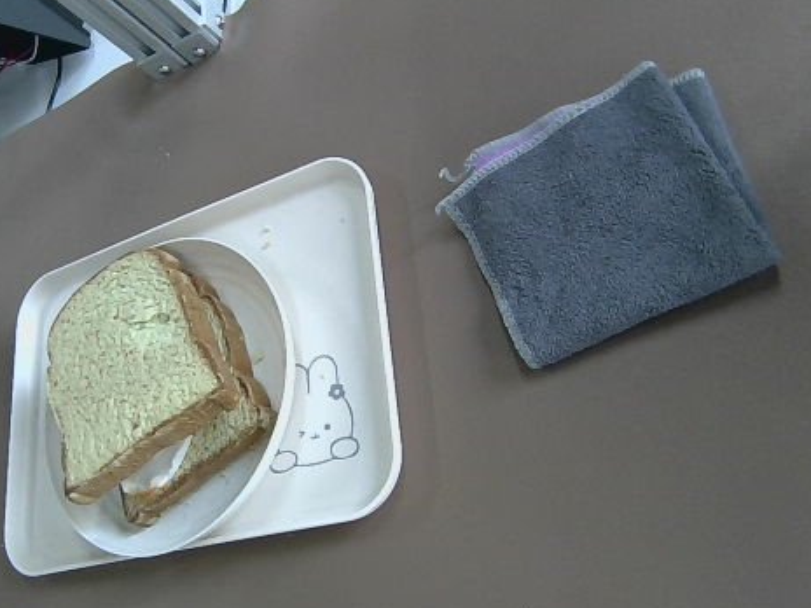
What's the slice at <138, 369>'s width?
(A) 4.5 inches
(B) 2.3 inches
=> A
